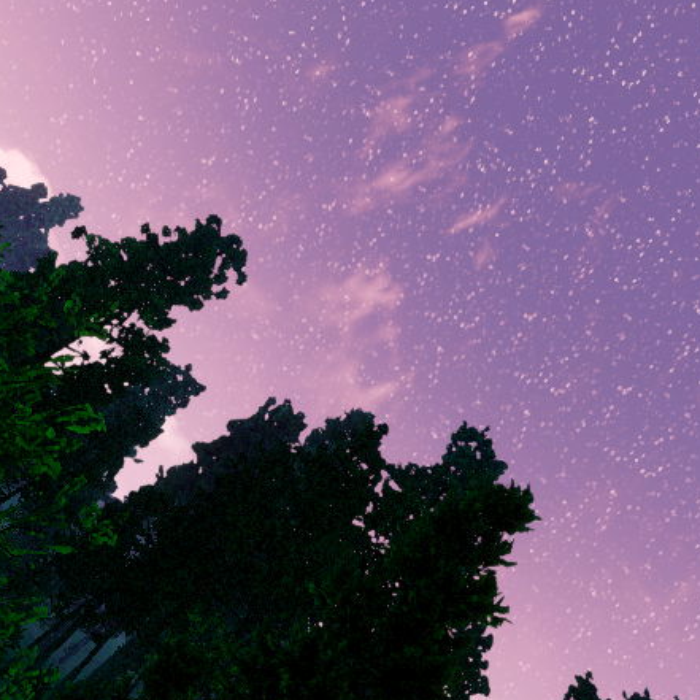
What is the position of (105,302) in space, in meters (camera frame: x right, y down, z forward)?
(-28.99, -5.20, 64.59)

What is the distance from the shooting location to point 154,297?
65636 millimetres

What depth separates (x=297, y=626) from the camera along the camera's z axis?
13807mm

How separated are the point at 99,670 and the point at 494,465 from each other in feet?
201

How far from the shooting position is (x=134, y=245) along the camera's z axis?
70462 mm

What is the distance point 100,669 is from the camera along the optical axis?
73786 mm

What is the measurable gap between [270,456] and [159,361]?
65.3 ft

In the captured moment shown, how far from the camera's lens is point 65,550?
12328 mm

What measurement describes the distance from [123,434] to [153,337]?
1307cm

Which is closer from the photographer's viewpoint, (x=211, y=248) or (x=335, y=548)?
(x=335, y=548)

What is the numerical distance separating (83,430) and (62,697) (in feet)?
65.0

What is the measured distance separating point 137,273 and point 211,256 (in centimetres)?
990

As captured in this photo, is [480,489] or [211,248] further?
[211,248]

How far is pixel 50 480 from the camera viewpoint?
60487 millimetres

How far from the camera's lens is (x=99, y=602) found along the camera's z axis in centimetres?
4742

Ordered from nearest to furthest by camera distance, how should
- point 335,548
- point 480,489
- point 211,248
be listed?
1. point 480,489
2. point 335,548
3. point 211,248

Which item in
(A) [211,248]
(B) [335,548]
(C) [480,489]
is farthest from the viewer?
(A) [211,248]

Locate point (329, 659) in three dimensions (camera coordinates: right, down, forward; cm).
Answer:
(-52, 810, 1254)

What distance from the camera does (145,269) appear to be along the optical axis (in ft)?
236

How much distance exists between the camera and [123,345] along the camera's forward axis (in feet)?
224

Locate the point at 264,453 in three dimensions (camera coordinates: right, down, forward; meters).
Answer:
(-10.68, 13.52, 64.86)

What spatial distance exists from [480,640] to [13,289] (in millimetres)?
69635
